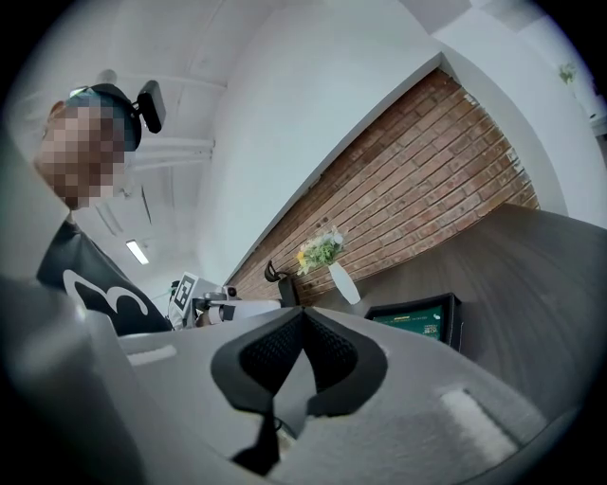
Report the depth value at the vase near (344, 281).
Options: 24 inches | 252 inches | 53 inches | 116 inches
24 inches
how far away is point (365, 305) from the camera in this shot
Options: 6 inches | 11 inches | 21 inches | 3 inches
21 inches
How far does point (264, 157) lie from the point of view of this shot?
Options: 38 inches | 80 inches
38 inches
Say whether point (241, 264) sits closer to the lens than point (221, 256) does.
Options: No | Yes
Yes
How far off is point (244, 224) from whoever took this picture?
Options: 54 inches | 19 inches | 91 inches | 32 inches
54 inches
